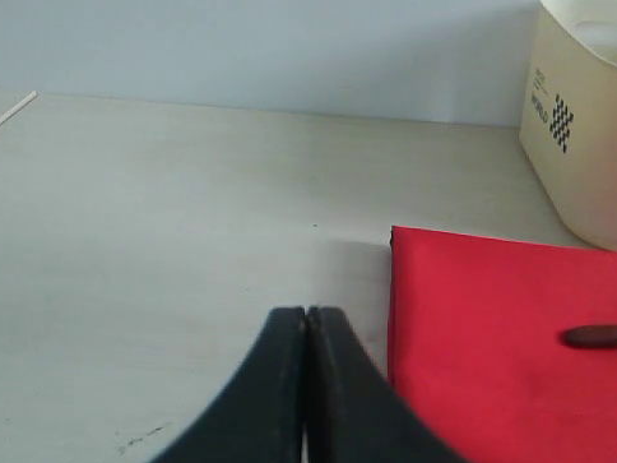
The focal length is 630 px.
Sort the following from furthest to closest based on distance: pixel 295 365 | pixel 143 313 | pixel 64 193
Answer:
pixel 64 193 → pixel 143 313 → pixel 295 365

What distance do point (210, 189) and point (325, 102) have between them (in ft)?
0.682

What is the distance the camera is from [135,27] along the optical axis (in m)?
0.674

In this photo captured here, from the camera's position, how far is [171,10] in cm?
66.0

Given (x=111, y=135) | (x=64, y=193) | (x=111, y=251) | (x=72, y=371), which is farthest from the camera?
(x=111, y=135)

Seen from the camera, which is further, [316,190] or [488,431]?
[316,190]

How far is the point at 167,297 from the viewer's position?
0.437m

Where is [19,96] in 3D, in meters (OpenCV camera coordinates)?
(-0.342, -0.160, 0.738)

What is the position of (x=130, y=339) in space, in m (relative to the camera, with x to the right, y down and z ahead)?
(-0.112, 0.068, 0.402)

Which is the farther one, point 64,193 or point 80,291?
point 64,193

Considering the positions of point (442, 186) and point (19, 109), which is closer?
point (442, 186)

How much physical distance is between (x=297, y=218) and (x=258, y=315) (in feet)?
0.413

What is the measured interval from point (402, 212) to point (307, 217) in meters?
0.083

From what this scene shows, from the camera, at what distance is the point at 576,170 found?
49.9 cm

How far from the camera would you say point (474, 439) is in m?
0.333

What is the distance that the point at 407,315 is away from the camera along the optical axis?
40.5cm

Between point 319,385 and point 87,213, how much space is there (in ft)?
1.548

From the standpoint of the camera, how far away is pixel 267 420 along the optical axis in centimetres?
8.0

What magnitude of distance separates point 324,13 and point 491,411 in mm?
449

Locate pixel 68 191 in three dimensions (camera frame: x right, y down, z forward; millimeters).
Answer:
(-212, -35, 554)

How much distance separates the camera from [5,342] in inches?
15.68

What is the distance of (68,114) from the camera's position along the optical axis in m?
0.696

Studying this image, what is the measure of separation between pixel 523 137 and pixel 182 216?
1.184 ft
